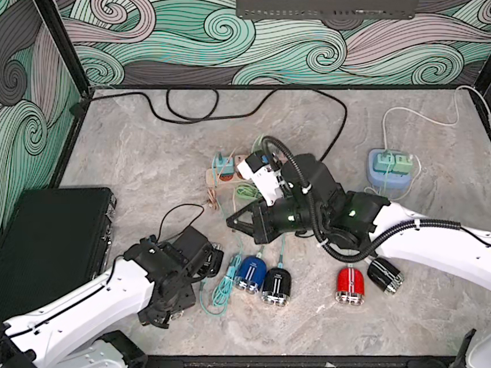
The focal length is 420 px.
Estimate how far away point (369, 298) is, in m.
0.850
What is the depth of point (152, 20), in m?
1.113
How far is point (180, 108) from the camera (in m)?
1.191
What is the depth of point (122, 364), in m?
0.627
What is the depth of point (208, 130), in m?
1.140
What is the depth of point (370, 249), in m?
0.553
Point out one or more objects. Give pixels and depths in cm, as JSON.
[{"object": "black electric shaver", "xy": [277, 286], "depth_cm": 83.5}, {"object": "black power strip cable", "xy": [195, 105], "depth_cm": 120.3}]
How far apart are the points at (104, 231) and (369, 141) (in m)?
0.687
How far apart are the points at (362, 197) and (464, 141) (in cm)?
63.9
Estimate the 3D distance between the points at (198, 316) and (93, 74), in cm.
77.4
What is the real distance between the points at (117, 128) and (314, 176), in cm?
73.2
